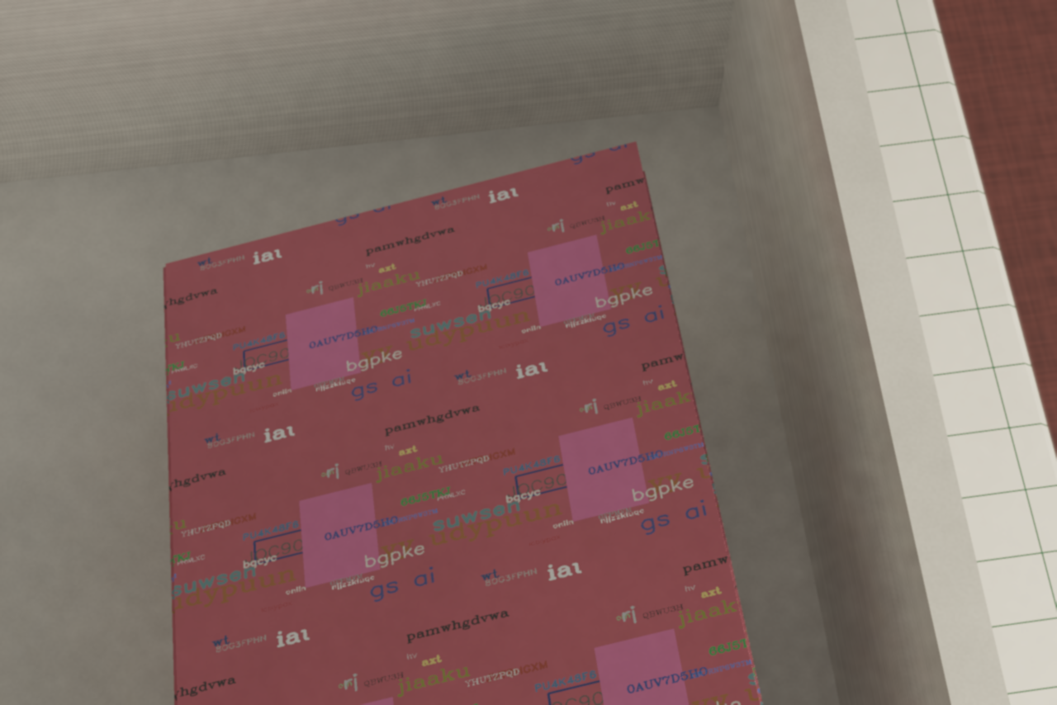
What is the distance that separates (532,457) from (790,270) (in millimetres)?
103

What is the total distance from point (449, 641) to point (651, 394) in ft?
0.246

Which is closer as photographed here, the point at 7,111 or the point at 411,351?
the point at 411,351

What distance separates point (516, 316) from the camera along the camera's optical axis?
611 millimetres

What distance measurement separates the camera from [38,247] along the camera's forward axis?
0.706 m

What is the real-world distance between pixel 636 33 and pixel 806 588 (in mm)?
151

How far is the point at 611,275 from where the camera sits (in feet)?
2.010

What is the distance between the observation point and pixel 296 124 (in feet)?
2.327

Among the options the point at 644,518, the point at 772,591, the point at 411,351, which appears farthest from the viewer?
the point at 772,591

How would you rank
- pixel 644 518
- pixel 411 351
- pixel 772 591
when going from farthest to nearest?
pixel 772 591 > pixel 411 351 > pixel 644 518

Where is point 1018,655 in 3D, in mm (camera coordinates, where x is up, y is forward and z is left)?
(-75, 660, -122)

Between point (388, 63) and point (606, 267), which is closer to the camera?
point (606, 267)

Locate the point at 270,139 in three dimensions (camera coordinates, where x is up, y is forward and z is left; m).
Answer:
(0.058, 0.714, 0.070)

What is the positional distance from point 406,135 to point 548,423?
0.524 ft

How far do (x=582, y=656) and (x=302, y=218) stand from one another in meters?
0.210

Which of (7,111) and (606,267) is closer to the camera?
(606,267)

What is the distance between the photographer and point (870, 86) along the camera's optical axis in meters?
0.738

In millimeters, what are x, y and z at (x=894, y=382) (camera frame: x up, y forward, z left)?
(-6, 560, -77)

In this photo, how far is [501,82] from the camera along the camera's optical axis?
70.5 cm

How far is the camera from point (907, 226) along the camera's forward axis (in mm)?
717

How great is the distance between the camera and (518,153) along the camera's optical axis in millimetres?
722

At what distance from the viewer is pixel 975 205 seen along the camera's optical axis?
2.363ft

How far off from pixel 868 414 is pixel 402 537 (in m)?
0.105
